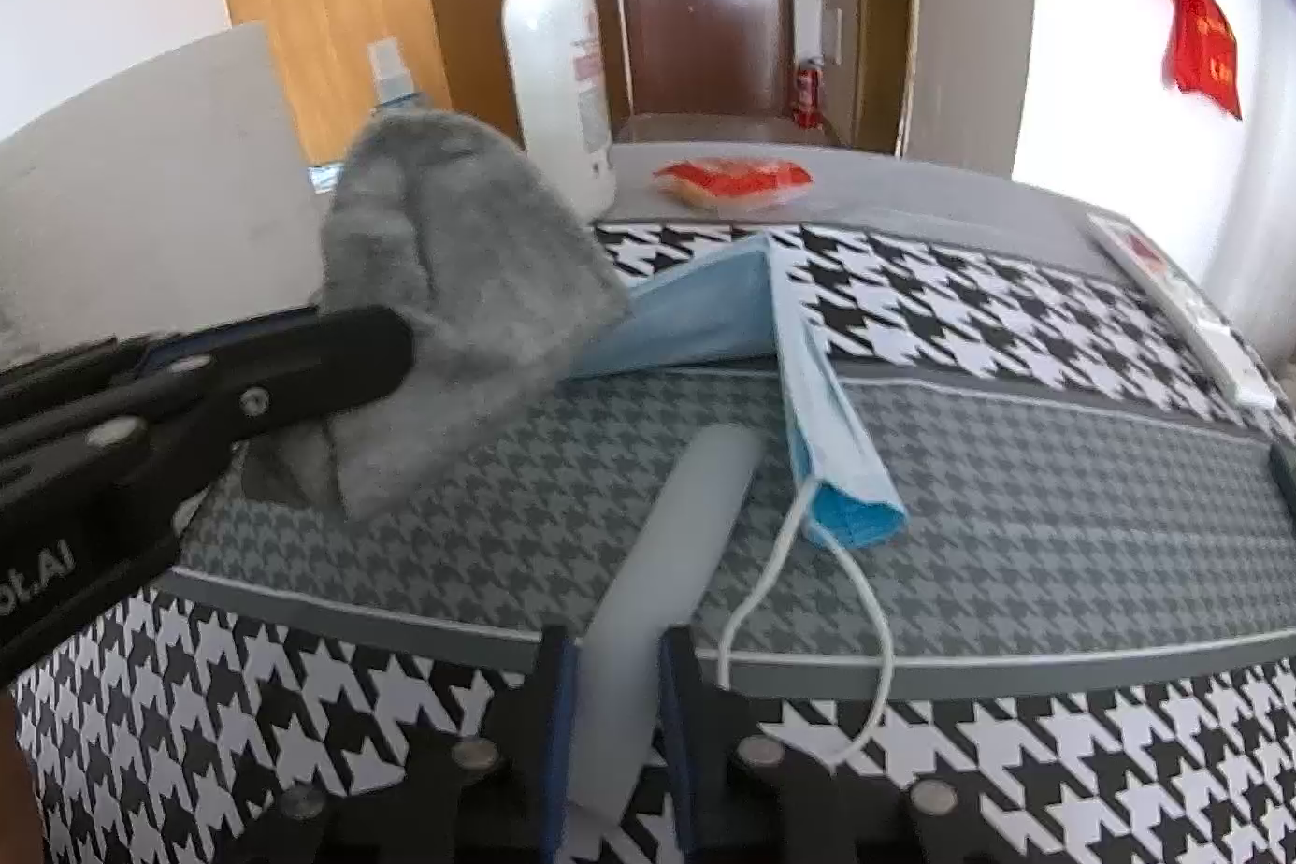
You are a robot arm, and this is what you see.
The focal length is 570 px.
How much is the width of the grey foam roll at (x=657, y=588)? Reply in plain English. 1.8 centimetres wide.
What's the distance to the grey foam roll at (x=657, y=588) from the camera position? Reply in plain English. 12.3 centimetres.
Do you think the grey cloth at (x=444, y=229) or the blue face mask is closer to the camera? Reply in plain English. Should be the grey cloth.
